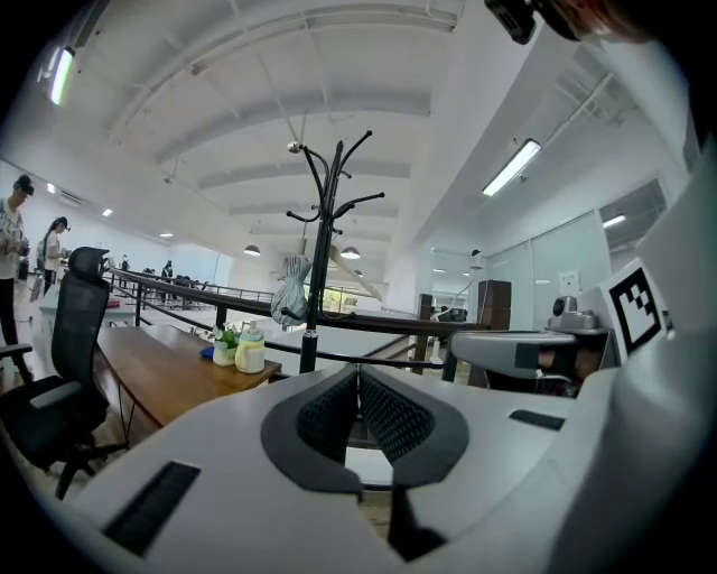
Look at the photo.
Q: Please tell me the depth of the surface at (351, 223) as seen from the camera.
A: about 478 centimetres
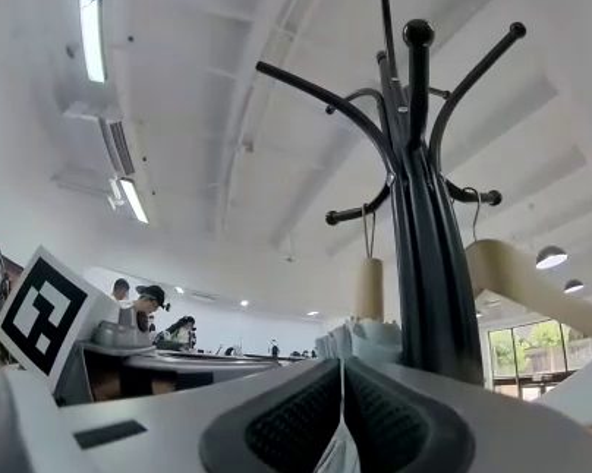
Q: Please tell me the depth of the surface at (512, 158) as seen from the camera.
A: about 214 centimetres
